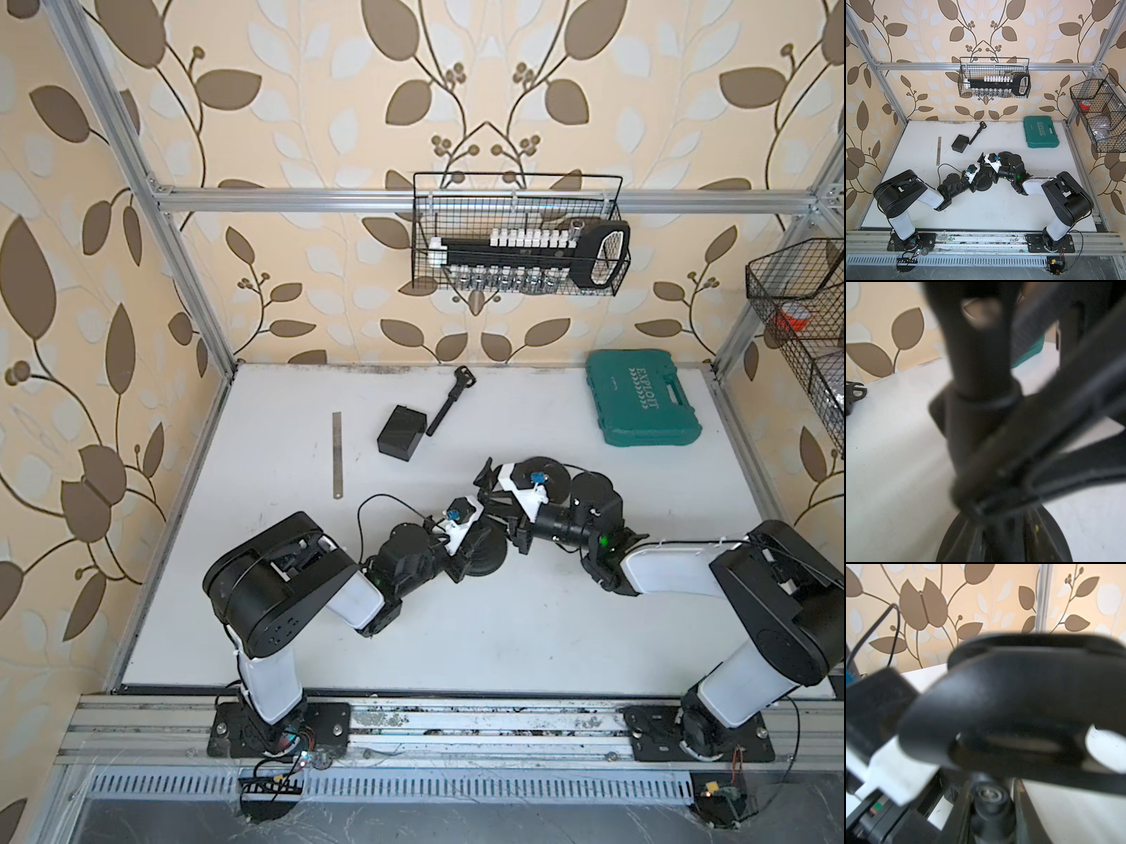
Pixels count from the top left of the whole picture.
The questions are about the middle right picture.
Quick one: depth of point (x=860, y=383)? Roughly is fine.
36 cm.

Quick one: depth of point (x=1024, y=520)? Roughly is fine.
8 cm.

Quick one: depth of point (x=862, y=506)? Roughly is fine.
19 cm.

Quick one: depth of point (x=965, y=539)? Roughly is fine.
7 cm.

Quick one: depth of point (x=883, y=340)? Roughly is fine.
43 cm.

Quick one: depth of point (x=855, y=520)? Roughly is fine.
18 cm.

